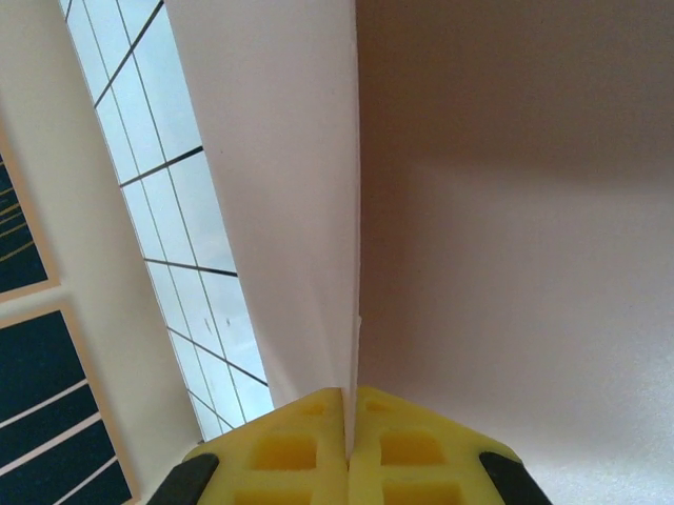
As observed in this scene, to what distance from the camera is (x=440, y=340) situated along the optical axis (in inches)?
6.87

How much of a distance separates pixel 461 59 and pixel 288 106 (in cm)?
10.0

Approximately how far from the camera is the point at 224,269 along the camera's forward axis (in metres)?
0.35

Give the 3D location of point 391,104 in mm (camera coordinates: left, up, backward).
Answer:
(-21, 57, -156)

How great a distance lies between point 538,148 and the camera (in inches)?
4.74

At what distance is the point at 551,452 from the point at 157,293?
518 mm

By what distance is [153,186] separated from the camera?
0.43 meters

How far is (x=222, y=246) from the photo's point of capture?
1.098 ft

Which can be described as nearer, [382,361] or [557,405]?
[557,405]

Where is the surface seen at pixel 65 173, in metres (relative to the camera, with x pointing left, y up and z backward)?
(0.359, 0.111, -0.546)

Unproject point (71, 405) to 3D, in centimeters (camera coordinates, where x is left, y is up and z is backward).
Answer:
(36.4, -20.4, -56.4)

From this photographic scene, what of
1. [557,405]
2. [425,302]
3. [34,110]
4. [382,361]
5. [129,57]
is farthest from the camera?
[34,110]

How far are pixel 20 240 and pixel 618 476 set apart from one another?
2.093ft

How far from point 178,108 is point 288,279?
167mm

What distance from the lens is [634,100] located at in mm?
100

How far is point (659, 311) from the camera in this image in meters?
0.11

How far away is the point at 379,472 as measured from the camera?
0.191ft

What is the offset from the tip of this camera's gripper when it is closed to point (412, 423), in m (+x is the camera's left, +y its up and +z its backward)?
(-0.011, 0.006, 0.021)

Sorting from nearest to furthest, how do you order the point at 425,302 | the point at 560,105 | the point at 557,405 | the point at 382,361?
the point at 560,105
the point at 557,405
the point at 425,302
the point at 382,361

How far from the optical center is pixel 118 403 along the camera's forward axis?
0.59 meters

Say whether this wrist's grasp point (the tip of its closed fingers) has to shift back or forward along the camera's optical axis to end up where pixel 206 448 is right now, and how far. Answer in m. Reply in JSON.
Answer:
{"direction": "back", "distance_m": 0.028}

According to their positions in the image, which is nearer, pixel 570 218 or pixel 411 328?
pixel 570 218

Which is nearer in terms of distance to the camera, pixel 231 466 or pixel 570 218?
pixel 231 466

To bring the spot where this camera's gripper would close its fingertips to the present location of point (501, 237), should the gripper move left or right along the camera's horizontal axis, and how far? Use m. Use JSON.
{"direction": "right", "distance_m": 0.053}

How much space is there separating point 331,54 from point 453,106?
0.206ft

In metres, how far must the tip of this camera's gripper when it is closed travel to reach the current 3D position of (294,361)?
0.20

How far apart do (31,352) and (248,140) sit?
49.1 cm
